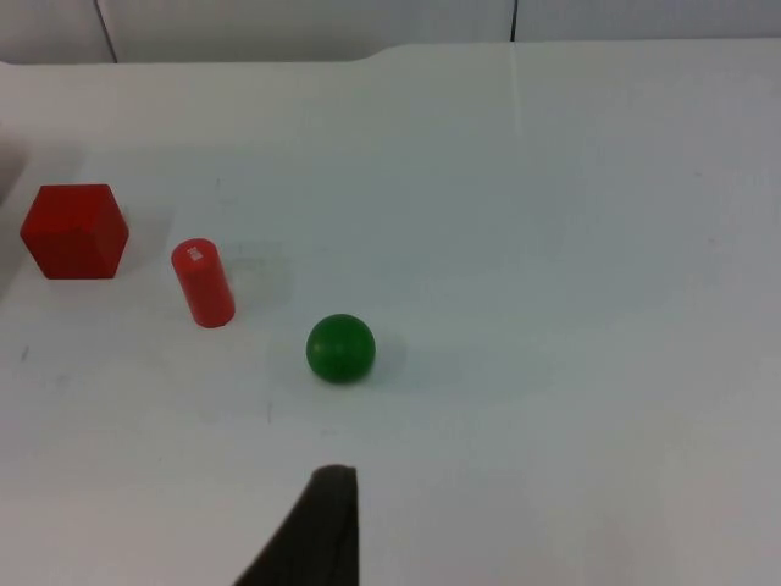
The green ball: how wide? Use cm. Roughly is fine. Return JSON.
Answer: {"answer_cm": 4}
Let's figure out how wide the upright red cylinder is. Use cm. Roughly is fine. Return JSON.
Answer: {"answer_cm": 3}
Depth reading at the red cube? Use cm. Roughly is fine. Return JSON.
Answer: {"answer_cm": 51}
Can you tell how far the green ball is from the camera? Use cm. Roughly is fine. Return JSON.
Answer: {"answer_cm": 45}
